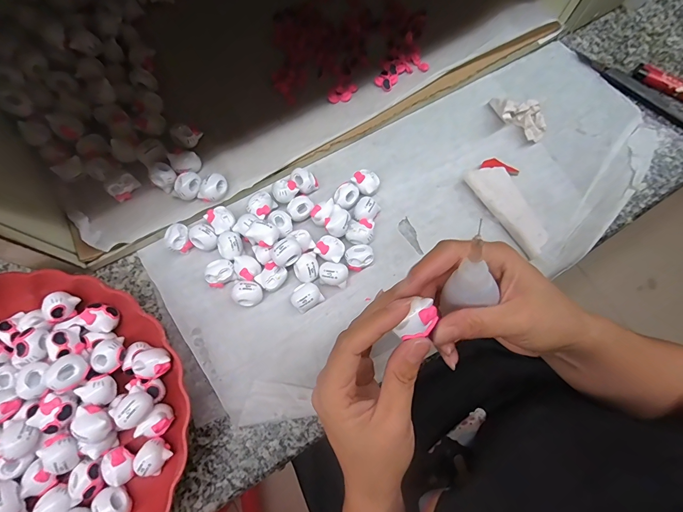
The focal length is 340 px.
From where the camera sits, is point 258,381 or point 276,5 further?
point 276,5

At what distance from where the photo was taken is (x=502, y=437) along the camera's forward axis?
0.26 metres

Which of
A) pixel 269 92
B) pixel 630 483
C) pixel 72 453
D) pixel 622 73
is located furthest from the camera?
pixel 622 73

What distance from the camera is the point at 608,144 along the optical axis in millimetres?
370

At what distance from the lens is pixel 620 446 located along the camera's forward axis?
0.21m

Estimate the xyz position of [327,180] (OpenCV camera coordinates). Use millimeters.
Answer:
(-14, -75, 343)

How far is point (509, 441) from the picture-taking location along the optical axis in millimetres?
255

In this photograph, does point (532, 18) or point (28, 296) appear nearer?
point (28, 296)

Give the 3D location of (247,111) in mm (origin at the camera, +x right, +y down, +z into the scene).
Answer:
(-95, -146, 348)

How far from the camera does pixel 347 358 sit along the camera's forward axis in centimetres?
18.1

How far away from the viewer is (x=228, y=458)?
0.27 m

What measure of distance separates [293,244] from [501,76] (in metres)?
0.31

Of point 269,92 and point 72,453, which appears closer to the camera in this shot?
point 72,453

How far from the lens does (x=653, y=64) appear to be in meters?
0.41

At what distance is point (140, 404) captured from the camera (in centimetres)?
24.9

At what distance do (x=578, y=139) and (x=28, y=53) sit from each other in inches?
21.62

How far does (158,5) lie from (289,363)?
41.0 cm

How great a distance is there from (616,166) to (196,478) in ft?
1.62

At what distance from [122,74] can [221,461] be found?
1.227 feet

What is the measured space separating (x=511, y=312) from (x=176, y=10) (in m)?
0.45

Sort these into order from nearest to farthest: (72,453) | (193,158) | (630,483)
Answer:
1. (630,483)
2. (72,453)
3. (193,158)

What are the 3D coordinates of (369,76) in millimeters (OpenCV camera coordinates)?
(30, -189, 362)

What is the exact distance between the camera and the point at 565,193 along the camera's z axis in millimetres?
349
